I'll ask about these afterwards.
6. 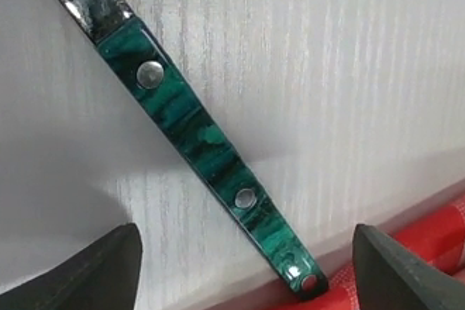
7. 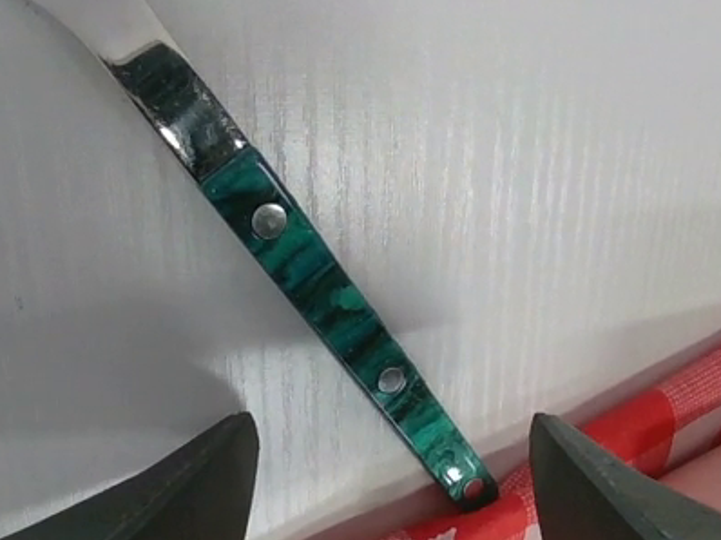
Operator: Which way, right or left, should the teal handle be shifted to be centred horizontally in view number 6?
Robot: right
